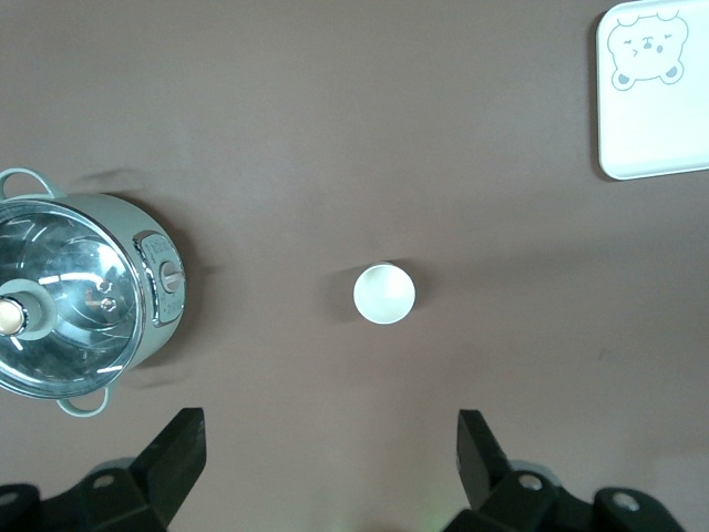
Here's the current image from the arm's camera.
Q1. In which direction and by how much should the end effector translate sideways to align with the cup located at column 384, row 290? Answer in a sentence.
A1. Relative to the jaws, the side-to-side position of the cup located at column 384, row 290 is 1.7 inches right.

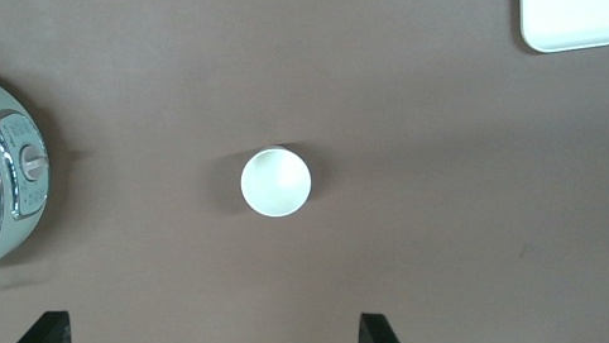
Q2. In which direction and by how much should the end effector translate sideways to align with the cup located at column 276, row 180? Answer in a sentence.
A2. Relative to the jaws, the side-to-side position of the cup located at column 276, row 180 is 1.7 inches right.

